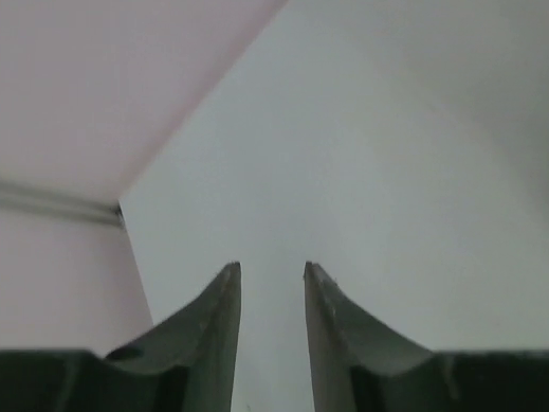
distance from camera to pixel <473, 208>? 0.329 metres
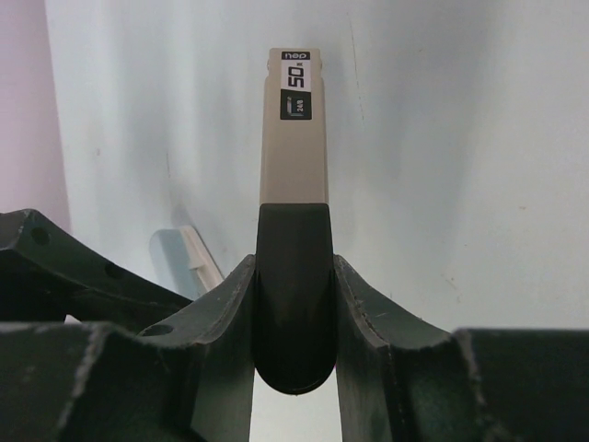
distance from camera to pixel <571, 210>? 0.160 metres
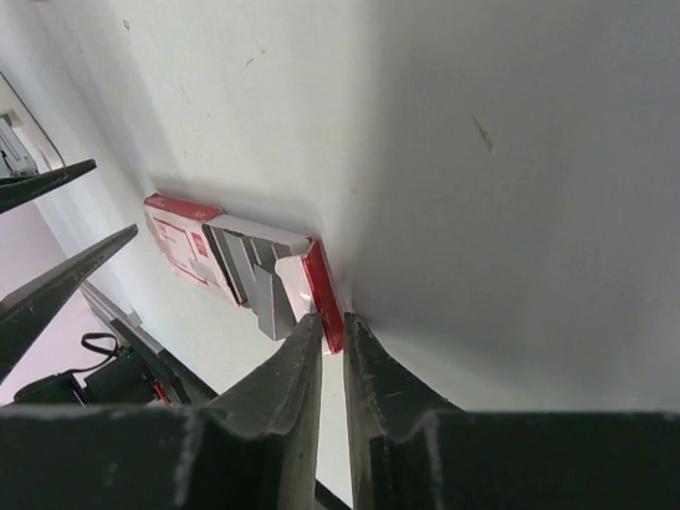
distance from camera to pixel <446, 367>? 0.120 metres
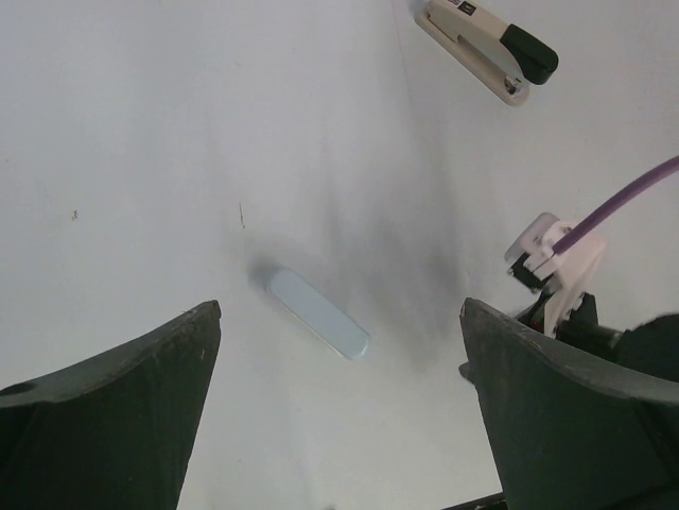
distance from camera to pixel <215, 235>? 0.378 metres
